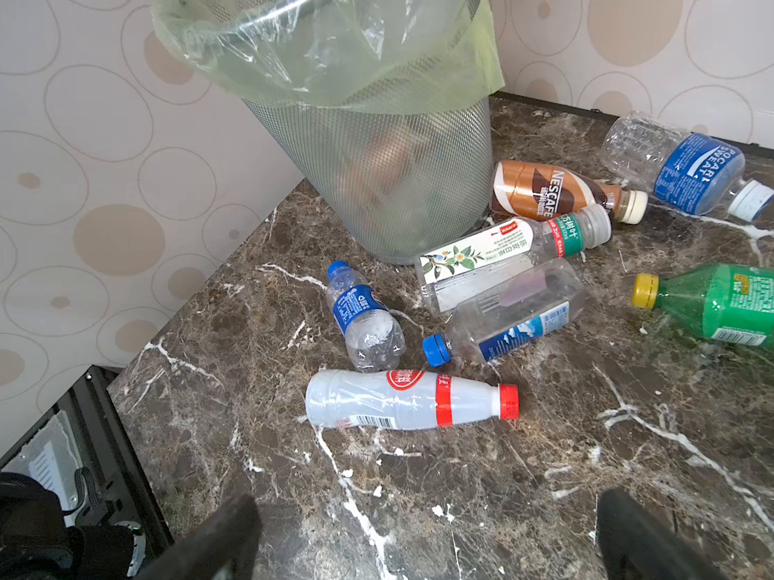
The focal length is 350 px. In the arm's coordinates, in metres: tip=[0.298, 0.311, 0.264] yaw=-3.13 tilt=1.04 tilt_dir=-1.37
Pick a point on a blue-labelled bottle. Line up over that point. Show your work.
Blue-labelled bottle: at (367, 324)
Where the gripper would land: (512, 528)
Gap right in the image ≈ -0.121 m
Gap up in the image ≈ 0.171 m
Image right, in the arm's axes = (cos(yaw), sin(yaw)) = (cos(-3.13), sin(-3.13)) = (-1.000, -0.012)
Image up, in the arm's axes = (-sin(yaw), cos(yaw)) = (0.012, -1.000)
Move = gap right × image right + gap up × image up = -0.121 × (-1.000, -0.012) + 0.171 × (0.012, -1.000) = (0.123, -0.170) m
New position = tip + move = (0.298, 0.311) + (0.123, -0.170) = (0.421, 0.141) m
Distance to move = √(0.123² + (-0.170)²) = 0.210 m
Lined up before moving (within 0.02 m)? 0.210 ≥ 0.02, so no
